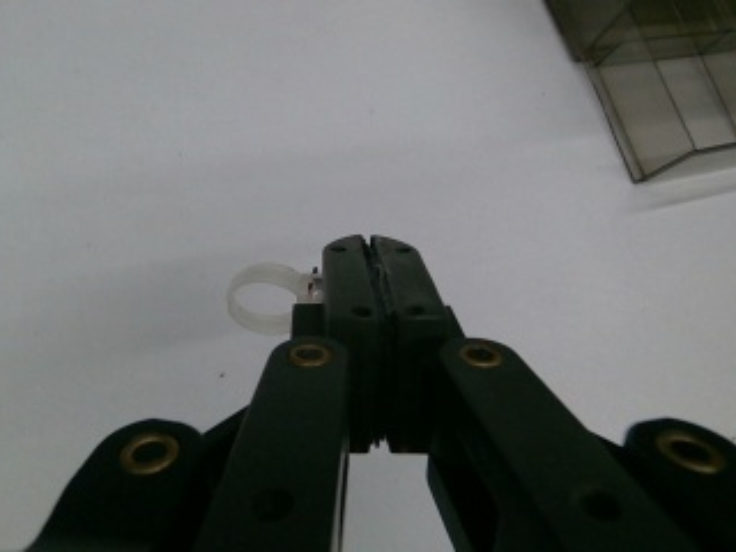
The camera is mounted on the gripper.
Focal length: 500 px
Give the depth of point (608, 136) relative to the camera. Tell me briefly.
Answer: The estimated depth of point (608, 136) from the camera is 252 mm.
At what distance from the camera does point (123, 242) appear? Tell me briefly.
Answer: Looking through the camera, point (123, 242) is about 172 mm away.
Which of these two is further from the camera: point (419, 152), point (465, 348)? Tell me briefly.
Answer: Between point (465, 348) and point (419, 152), the one that lies farther from the camera is point (419, 152).
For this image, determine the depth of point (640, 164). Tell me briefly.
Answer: The depth of point (640, 164) is 249 mm.
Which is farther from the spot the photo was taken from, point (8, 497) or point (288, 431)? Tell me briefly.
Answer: Between point (8, 497) and point (288, 431), the greater distance from the camera belongs to point (8, 497).
